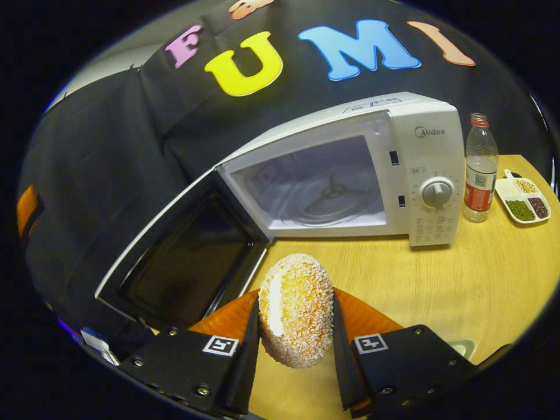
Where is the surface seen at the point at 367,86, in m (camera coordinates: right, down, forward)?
(0.271, -0.457, 0.424)

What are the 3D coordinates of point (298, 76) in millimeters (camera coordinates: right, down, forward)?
(53, -527, 487)

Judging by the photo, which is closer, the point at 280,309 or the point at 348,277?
the point at 280,309

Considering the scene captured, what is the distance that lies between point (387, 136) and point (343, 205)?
0.203 meters

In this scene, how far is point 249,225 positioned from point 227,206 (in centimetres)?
7.0

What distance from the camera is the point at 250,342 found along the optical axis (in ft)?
0.232

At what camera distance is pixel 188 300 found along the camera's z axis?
0.805 ft

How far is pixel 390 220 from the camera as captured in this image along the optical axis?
265 mm

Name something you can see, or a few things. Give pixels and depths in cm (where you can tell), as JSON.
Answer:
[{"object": "wooden table", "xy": [473, 280]}, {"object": "red label", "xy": [478, 198]}, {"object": "white microwave", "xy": [427, 152], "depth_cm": 14.2}, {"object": "pale tray", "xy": [463, 349]}, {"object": "food", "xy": [296, 310], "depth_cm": 9.7}]

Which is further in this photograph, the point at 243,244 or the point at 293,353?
the point at 243,244

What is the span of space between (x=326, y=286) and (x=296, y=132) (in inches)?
8.21

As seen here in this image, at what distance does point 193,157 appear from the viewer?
77.5 cm

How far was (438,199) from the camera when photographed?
165 millimetres

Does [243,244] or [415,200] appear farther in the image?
[243,244]

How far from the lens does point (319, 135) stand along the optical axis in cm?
21.4

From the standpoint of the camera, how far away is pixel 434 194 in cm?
16.4

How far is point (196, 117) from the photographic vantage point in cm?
68.2

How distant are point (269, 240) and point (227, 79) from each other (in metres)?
0.725
